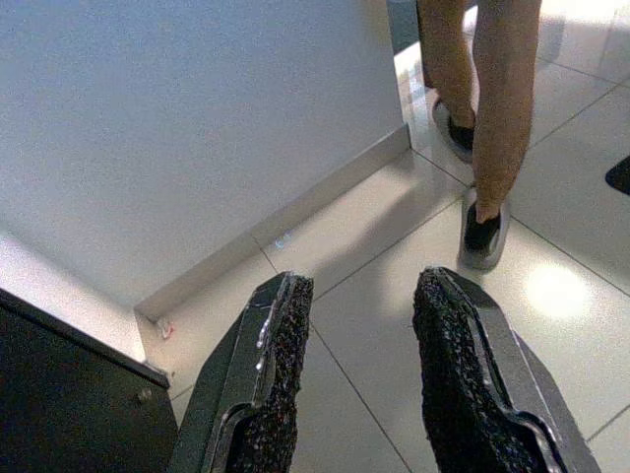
measured depth of pixel x=368, y=268 (centimetres) = 97.9
farther from lens, pixel x=358, y=155 or pixel x=547, y=404 = pixel x=358, y=155
further back: pixel x=524, y=399 or pixel x=115, y=306 = pixel x=115, y=306
camera-to-pixel x=510, y=255 distance (centimetres) = 88.9
pixel x=368, y=268 distance from pixel x=510, y=255 (centimetres) = 31.9
